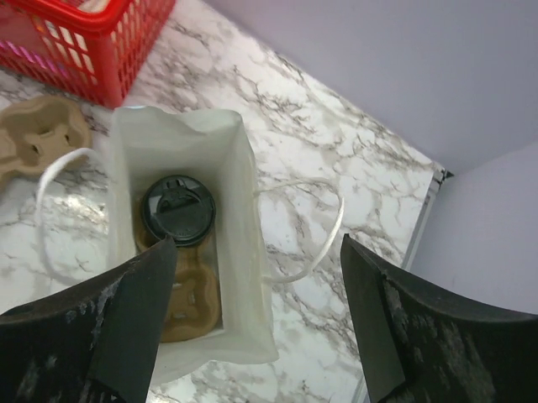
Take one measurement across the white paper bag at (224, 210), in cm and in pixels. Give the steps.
Actual size: about 21.7 cm
Opposite edges: (223, 110), (227, 361)
Size in pixels = sqrt((227 - 223)^2 + (361 - 110)^2) = 251 px
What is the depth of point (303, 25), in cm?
58.5
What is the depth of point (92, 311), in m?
0.079
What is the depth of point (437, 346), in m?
0.063
